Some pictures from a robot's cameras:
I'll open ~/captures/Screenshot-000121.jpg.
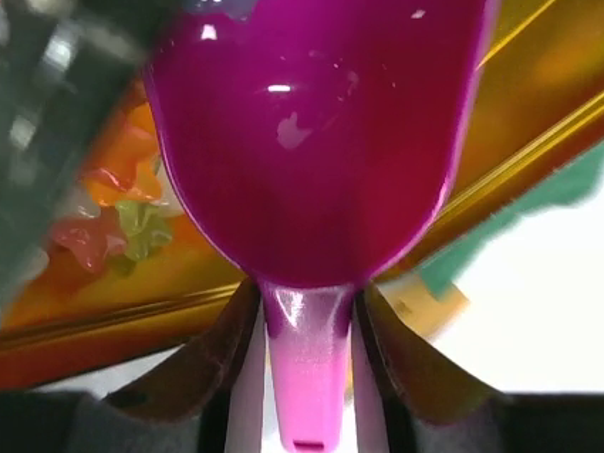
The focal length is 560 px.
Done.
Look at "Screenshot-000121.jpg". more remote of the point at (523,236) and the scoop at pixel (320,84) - The point at (523,236)
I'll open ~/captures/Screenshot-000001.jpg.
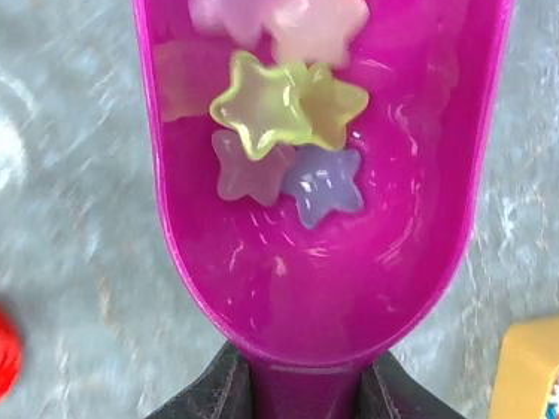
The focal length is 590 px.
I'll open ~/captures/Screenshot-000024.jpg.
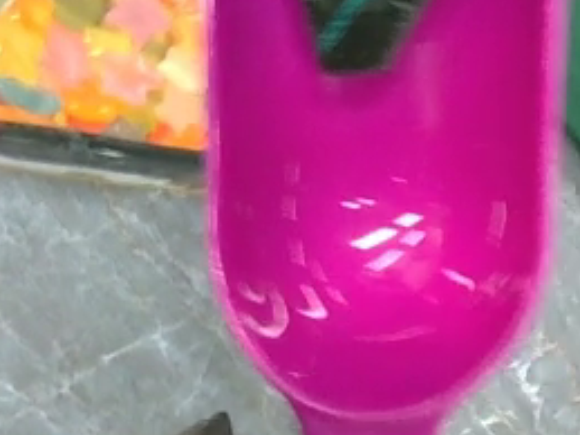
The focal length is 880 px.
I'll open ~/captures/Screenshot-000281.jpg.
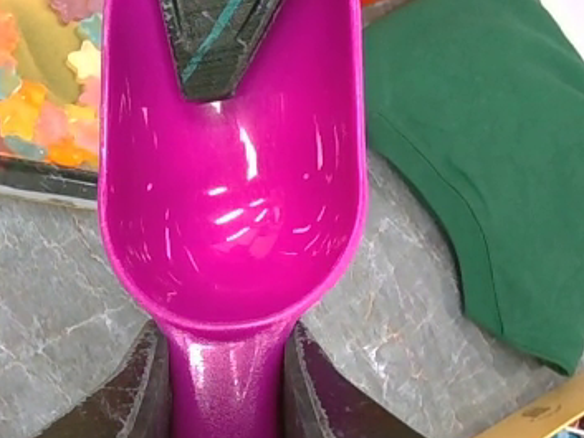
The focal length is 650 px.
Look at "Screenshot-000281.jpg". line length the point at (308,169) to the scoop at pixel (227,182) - 2 centimeters
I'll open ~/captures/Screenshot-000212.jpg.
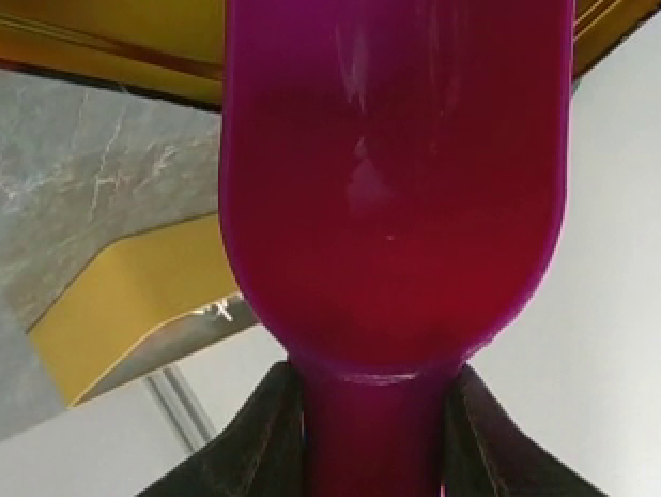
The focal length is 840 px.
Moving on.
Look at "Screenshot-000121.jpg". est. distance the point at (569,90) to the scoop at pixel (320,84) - 13 centimeters
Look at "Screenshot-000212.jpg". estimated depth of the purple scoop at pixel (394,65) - 11 centimeters
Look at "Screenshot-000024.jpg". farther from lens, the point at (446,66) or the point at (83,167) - The point at (83,167)
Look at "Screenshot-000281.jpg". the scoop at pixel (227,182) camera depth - 16 centimeters
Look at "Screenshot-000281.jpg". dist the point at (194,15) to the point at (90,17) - 22 centimeters
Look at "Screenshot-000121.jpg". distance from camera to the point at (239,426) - 9 centimeters
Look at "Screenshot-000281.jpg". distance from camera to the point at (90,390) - 32 centimeters
